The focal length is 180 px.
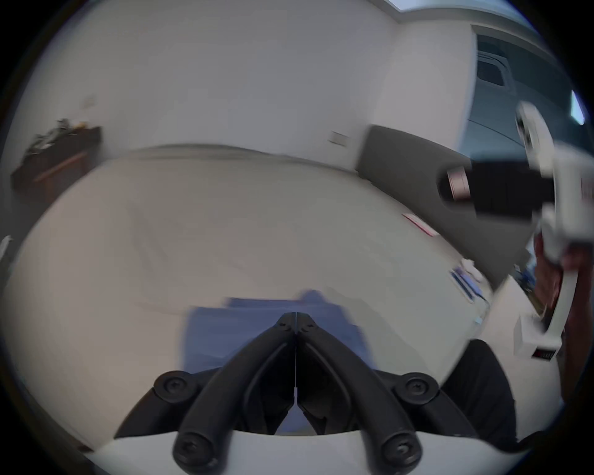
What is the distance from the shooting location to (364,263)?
421mm

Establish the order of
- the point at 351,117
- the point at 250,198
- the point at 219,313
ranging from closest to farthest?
the point at 219,313
the point at 250,198
the point at 351,117

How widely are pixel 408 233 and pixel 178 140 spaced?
153.2cm

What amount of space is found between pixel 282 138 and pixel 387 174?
867 millimetres

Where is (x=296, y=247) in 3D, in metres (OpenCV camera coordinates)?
(-0.003, 0.022, 0.403)

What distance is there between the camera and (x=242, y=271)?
0.304 meters

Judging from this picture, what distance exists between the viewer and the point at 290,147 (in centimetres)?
128.7

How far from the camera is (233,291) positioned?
0.266 m

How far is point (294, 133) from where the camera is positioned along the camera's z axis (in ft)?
4.020

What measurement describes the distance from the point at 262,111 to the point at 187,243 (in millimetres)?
1176

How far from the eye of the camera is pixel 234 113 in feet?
3.228

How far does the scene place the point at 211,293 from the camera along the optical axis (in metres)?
0.250

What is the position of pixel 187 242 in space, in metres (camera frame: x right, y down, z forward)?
(-0.227, 0.008, 0.319)

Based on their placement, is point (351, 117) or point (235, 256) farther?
point (351, 117)

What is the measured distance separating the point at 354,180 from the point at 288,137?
0.612 m

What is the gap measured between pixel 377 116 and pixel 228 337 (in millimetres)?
1857

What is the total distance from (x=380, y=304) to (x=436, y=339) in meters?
0.164

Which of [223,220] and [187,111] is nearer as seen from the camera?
[223,220]

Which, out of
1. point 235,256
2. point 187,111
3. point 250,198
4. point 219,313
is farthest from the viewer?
point 187,111

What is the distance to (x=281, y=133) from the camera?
1.193 meters

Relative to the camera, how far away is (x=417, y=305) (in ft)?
1.095

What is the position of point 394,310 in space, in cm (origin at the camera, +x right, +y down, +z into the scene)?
(20.3, 15.1, 31.0)

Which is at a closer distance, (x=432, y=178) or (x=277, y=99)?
(x=432, y=178)
